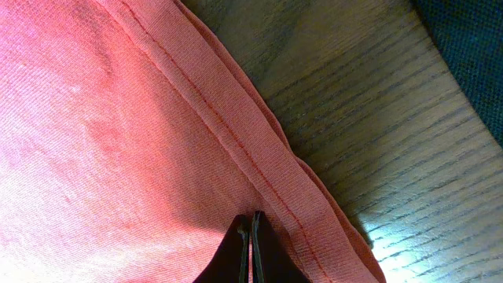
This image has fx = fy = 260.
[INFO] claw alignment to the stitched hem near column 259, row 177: right by 0.4 centimeters and up by 2.4 centimeters
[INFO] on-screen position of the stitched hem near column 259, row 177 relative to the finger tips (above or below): above
